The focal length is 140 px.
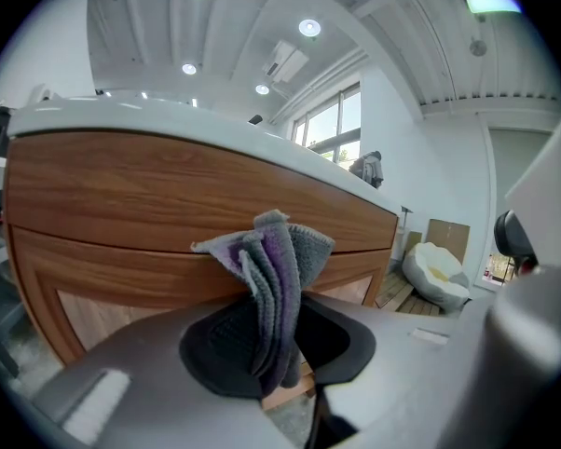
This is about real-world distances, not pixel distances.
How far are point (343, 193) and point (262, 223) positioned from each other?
0.112 metres

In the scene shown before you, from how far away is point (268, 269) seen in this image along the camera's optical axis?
80 mm

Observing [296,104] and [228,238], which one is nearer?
[228,238]

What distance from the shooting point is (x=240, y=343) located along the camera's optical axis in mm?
68

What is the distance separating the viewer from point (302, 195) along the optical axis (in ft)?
0.403

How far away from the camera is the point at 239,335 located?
2.70 inches

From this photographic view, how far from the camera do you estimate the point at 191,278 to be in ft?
0.286

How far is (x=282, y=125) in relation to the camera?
18.673 ft

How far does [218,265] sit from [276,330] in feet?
0.201

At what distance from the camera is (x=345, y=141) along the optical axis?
10.919 feet

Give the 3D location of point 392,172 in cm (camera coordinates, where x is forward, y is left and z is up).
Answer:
(208.5, -203.7, 93.3)

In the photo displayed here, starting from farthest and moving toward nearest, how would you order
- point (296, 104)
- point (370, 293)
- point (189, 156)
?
point (296, 104)
point (370, 293)
point (189, 156)

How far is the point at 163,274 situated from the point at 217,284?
1.58 inches

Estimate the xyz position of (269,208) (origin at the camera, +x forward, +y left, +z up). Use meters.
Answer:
(0.109, 0.008, 0.013)

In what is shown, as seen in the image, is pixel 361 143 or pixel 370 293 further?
pixel 361 143

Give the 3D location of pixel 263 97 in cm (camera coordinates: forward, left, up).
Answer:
(473.7, 70.3, 541.6)

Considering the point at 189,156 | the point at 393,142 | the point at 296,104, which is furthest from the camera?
the point at 296,104

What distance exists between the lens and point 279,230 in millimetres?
82

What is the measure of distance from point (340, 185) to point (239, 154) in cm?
11.1

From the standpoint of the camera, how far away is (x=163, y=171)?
6.8 cm

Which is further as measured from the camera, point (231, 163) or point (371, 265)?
point (371, 265)

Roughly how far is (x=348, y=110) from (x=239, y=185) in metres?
4.961

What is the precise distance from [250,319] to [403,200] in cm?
283.5
